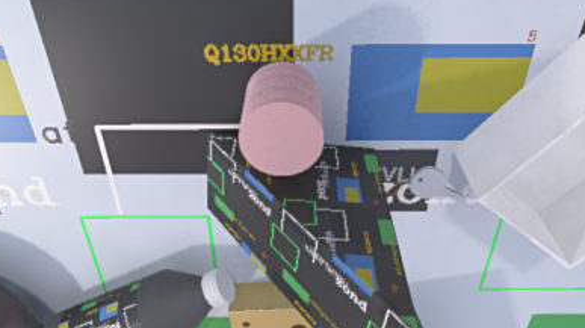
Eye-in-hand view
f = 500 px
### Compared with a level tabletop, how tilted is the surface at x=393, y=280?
about 90 degrees

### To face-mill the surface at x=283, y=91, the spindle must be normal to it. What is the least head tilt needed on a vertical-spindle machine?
about 90 degrees

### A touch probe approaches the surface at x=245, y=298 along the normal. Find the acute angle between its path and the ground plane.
about 0 degrees

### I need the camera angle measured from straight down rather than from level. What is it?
about 34 degrees

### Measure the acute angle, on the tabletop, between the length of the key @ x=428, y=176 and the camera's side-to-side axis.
about 29 degrees

